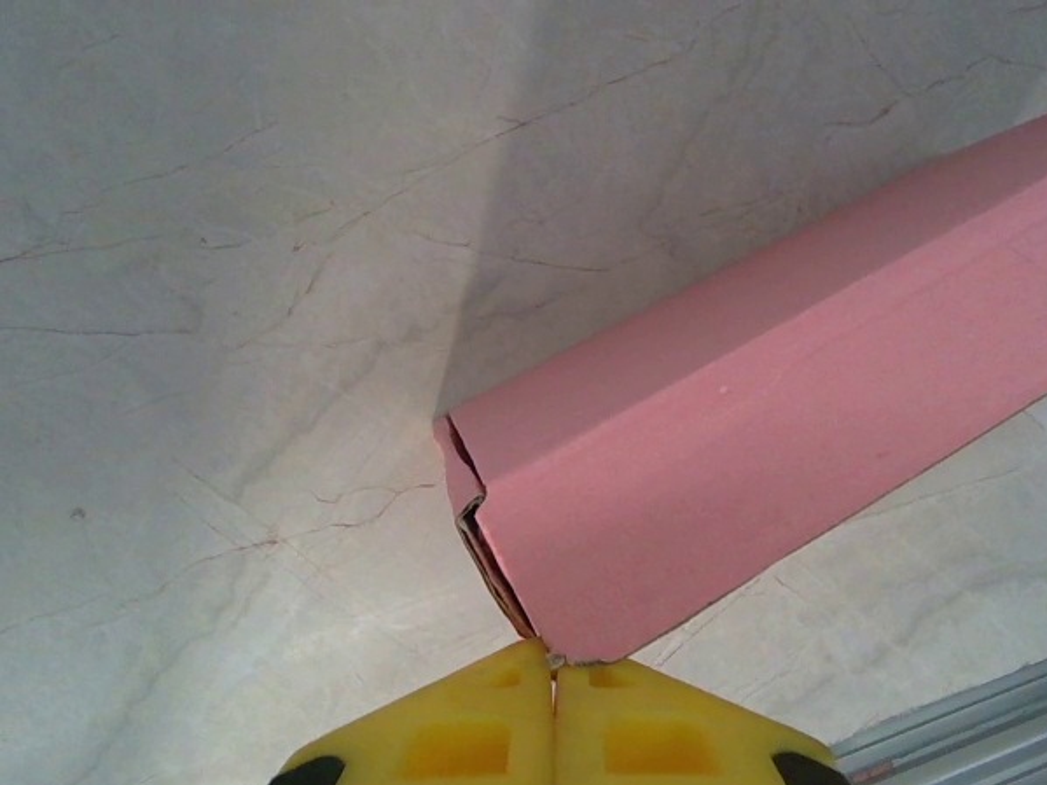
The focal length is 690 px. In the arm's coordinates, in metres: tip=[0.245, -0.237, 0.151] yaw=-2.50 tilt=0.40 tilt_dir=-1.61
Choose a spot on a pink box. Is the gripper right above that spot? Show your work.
Pink box: at (651, 467)
Spot straight below the gripper: (444, 474)
Error right in the image ≈ 0.014 m
Error up in the image ≈ 0.028 m
Image right, in the arm's axes = (cos(yaw), sin(yaw)) = (cos(-2.50), sin(-2.50)) = (-0.801, -0.598)
Image up, in the arm's axes = (-sin(yaw), cos(yaw)) = (0.598, -0.801)
Move = error right × image right + error up × image up = 0.014 × (-0.801, -0.598) + 0.028 × (0.598, -0.801) = (0.006, -0.031) m
New position = tip + move = (0.245, -0.237) + (0.006, -0.031) = (0.251, -0.268) m
Length of the move = √(0.006² + (-0.031)²) = 0.032 m
Lined up (within 0.02 m)? 0.032 ≥ 0.02, so no
